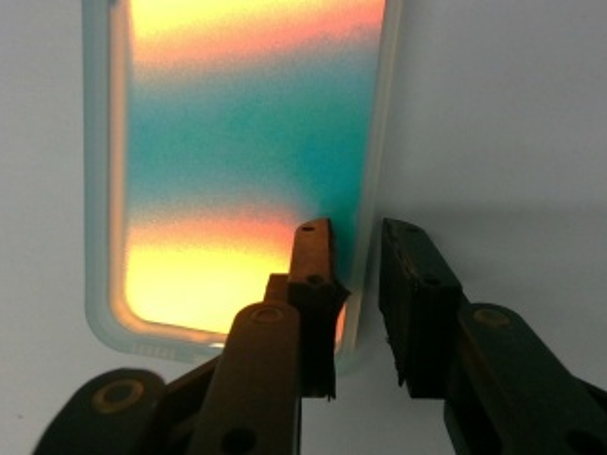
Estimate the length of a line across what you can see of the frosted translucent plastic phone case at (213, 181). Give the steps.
Real span ≈ 7.9 cm
Opposite edges: (86, 181), (374, 181)
Span in pixels = 374 - 86 = 288 px
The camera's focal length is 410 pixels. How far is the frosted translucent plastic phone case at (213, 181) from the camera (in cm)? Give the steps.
Distance from the camera = focal length · real span / span in pixels = 410 · 7.9 / 288 = 11.2 cm
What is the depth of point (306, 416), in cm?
12.1
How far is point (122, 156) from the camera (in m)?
0.111
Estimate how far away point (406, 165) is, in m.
0.103
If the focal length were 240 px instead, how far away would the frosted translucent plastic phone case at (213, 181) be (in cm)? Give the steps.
Distance from the camera = focal length · real span / span in pixels = 240 · 7.9 / 288 = 6.6 cm
